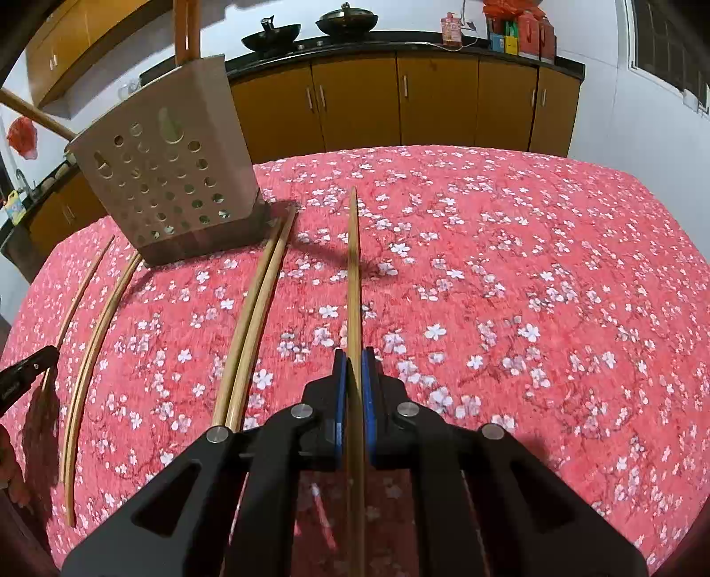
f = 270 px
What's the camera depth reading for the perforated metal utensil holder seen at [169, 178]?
146 millimetres
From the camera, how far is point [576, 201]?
211 millimetres
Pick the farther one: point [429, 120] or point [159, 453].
point [429, 120]
